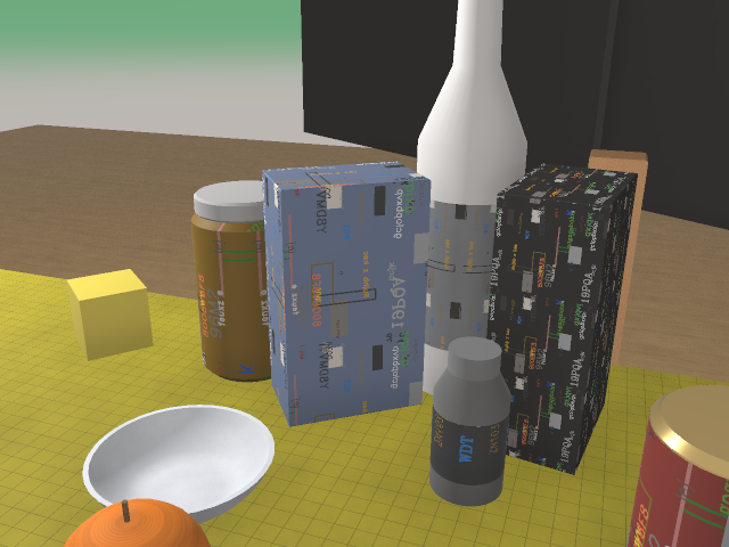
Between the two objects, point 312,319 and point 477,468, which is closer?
point 477,468

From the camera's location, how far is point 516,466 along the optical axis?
446 millimetres

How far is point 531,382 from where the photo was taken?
1.415 ft

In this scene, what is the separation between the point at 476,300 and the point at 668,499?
8.70 inches

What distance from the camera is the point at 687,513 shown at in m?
0.282

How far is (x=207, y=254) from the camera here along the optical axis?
19.99 inches

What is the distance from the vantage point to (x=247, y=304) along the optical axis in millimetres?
515

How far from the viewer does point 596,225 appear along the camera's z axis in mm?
383

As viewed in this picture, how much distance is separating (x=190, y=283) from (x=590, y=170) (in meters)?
2.200

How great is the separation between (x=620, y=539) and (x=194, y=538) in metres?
0.231

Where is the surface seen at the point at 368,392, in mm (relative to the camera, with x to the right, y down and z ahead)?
(3, 85, 496)

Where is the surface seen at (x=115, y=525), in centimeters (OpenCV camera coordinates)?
(-10.7, 10.8, 29.8)

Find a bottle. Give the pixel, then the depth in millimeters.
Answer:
(469, 424), 390 millimeters

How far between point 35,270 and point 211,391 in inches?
93.76

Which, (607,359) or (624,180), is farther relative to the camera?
(607,359)

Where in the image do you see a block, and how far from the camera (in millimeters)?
(109, 313), 572 millimeters

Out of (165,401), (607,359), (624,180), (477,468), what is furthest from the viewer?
(165,401)

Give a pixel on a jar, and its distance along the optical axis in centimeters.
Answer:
(232, 279), 50.7 centimeters

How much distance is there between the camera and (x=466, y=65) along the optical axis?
0.460 m

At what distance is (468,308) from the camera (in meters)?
0.494
